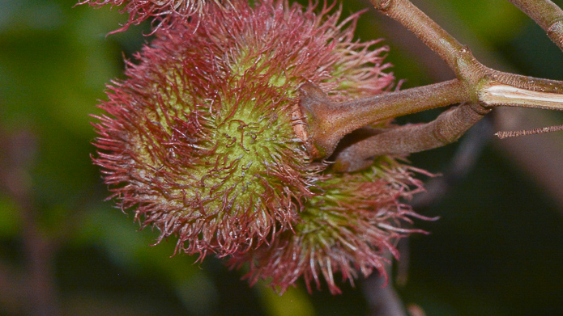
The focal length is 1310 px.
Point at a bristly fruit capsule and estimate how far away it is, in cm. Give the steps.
Location: (230, 120)
Opposite edges: (136, 215), (337, 16)
Size in pixels = sqrt((337 - 136)^2 + (215 - 16)^2) = 283 px
Actual size: about 3.8 cm
Distance = focal length * actual size / size in pixels = 1310 * 3.8 / 283 = 17.6 cm
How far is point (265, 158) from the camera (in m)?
0.174
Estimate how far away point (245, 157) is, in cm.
17.4
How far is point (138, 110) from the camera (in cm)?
17.6
